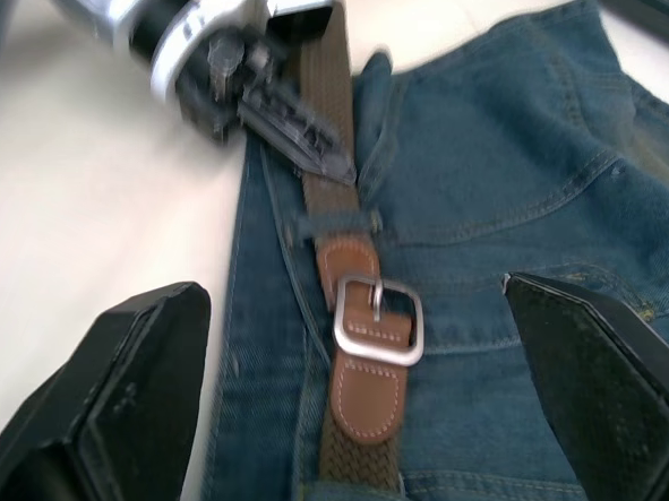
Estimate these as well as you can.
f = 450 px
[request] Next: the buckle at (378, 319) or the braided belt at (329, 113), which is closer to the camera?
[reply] The buckle
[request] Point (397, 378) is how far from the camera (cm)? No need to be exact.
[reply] 19 cm
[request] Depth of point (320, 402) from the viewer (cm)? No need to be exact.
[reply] 19 cm
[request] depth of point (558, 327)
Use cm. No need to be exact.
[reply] 8 cm
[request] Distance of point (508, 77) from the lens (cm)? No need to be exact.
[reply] 33 cm
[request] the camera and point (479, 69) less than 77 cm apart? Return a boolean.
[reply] True
